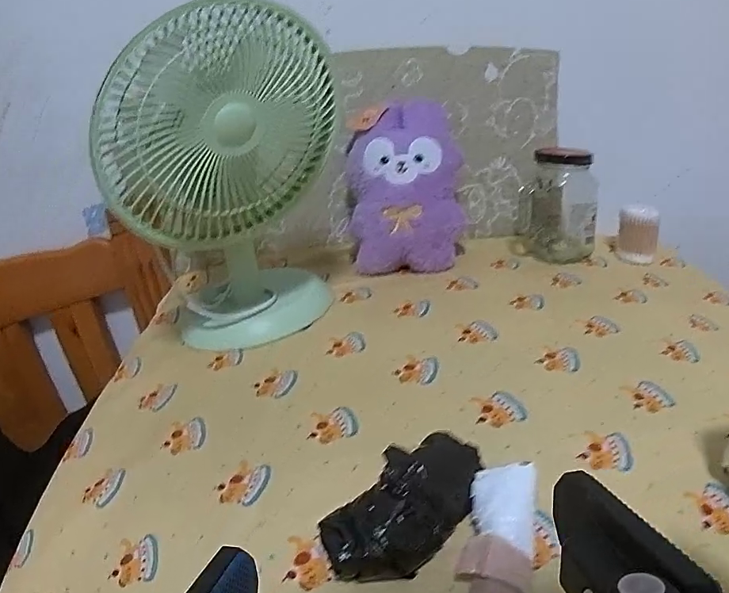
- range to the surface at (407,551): 8.0 inches
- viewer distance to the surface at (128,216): 14.0 inches
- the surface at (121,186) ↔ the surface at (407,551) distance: 12.9 inches
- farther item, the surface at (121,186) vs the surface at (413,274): The surface at (413,274)
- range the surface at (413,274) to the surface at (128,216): 13.2 inches
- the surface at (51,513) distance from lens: 11.1 inches
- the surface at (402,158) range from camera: 22.2 inches
